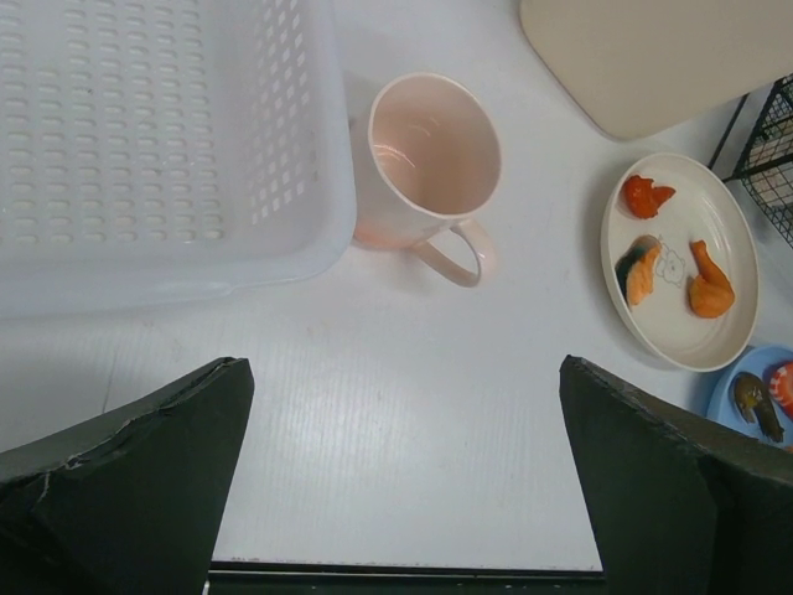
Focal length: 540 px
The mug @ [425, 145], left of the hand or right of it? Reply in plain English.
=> The mug @ [425, 145] lies to the gripper's right.
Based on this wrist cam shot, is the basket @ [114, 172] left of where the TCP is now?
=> Yep.
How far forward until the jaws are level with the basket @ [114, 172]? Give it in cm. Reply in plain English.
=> Measured along the approach axis, the fingertips are short of the basket @ [114, 172] by 16.9 centimeters.
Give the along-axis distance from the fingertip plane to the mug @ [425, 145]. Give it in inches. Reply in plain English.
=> Depth-wise, along the approach, the mug @ [425, 145] lies in front of the fingers by 9.0 inches.
